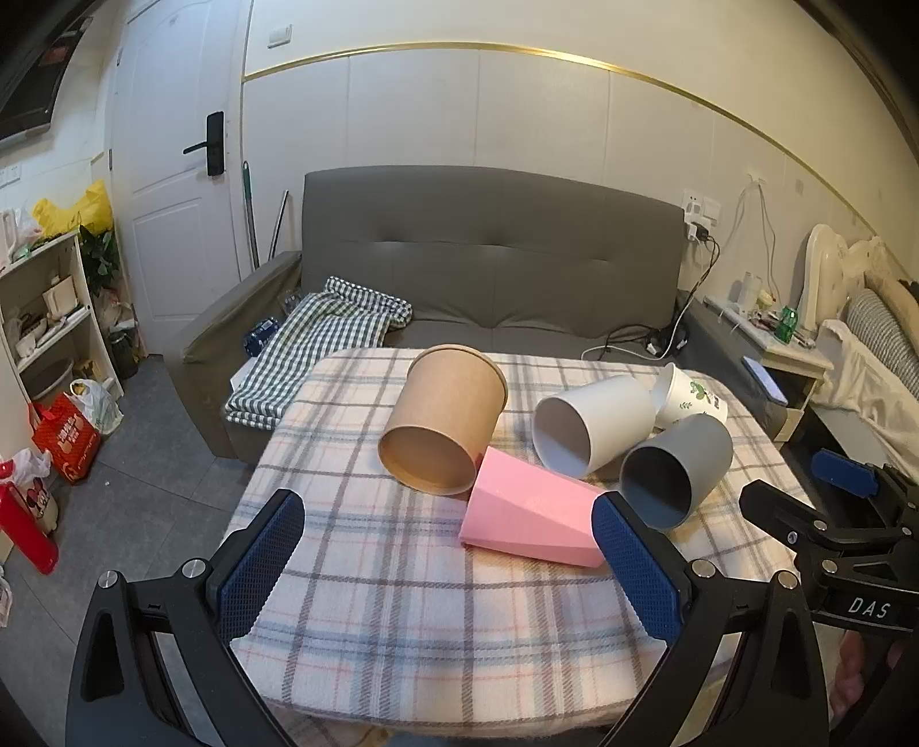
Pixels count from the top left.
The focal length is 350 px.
**Question:** Moving the white cup at (604, 408) away from the photo's centre by pushing: which side is the pusher on, right or left?
A) right
B) left
**Answer:** B

**Question:** If this image had been mistakenly mirrored left-to-right, on which side of the brown paper cup at (438, 431) would the grey cup at (671, 470) appear, right or left?
A) right
B) left
**Answer:** B

**Question:** Which side edge of the image, left or right, would the grey cup at (671, 470) reach if pushed sideways along the longest route out?
A) right
B) left
**Answer:** B

**Question:** Which arrow key, right or left, moves a cursor on this image from the white cup at (604, 408) toward the brown paper cup at (438, 431)?
A) right
B) left
**Answer:** B

